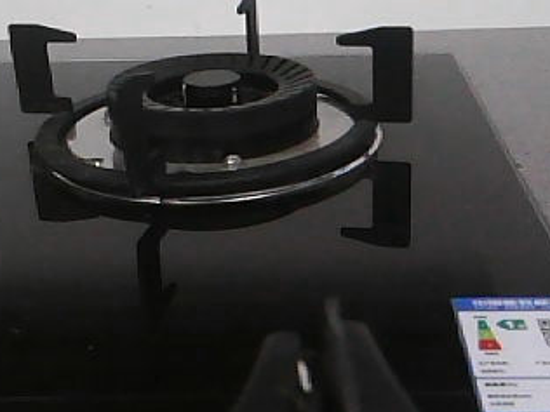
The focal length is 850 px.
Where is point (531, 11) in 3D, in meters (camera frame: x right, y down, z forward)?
(0.213, -0.162, 0.699)

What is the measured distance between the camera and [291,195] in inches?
15.09

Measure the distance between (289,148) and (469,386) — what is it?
188 mm

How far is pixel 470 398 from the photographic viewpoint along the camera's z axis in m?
0.249

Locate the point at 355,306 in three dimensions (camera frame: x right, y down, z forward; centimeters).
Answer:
(2.8, 3.5, 29.8)

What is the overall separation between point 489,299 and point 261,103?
6.19 inches

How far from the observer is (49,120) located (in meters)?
0.464

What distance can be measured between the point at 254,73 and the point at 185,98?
0.171 feet

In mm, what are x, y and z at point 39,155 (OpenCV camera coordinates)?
(-115, -25, 421)

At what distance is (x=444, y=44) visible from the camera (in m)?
0.653

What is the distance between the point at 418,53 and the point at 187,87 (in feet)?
0.839

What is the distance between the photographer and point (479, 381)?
0.840 feet

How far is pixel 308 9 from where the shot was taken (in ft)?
2.319

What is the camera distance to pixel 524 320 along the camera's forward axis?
0.931 ft

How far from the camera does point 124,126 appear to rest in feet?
1.339

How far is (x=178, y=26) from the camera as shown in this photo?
71.9 cm

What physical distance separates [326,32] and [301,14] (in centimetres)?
2.5
